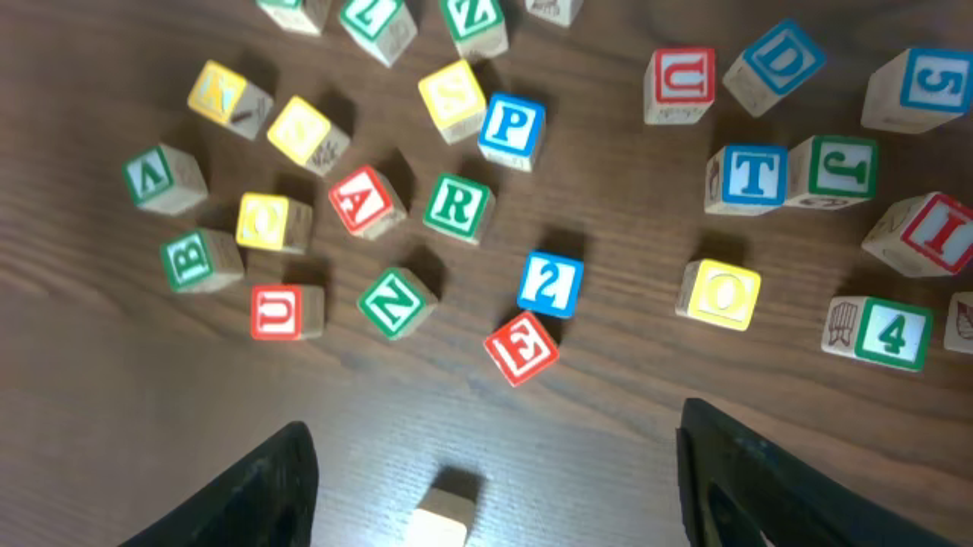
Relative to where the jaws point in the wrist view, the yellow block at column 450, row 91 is 4.8 cm up.
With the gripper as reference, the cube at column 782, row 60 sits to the right.
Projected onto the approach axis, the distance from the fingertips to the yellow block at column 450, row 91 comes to 21.7 cm.
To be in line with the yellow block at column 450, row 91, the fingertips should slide 1.8 cm left.
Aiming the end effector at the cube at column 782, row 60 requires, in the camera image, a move up.
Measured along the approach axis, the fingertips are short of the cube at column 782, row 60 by 19.9 cm.
